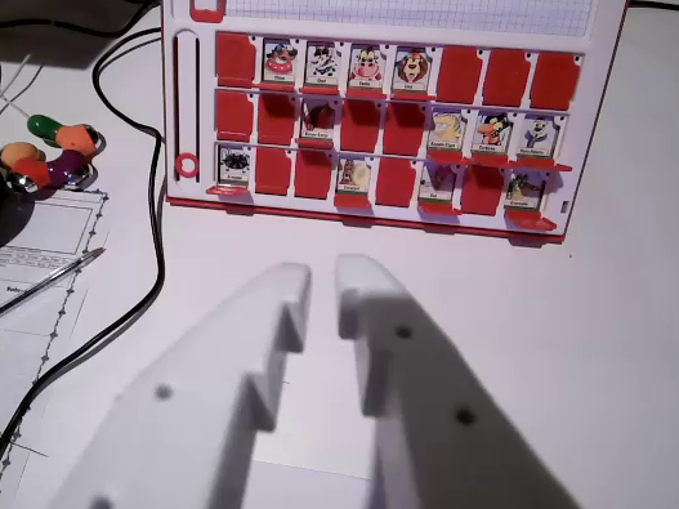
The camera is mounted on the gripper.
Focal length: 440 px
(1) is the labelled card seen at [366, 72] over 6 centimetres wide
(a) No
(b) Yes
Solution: (a)
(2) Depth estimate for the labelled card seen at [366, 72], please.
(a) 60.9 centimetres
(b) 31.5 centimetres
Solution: (b)
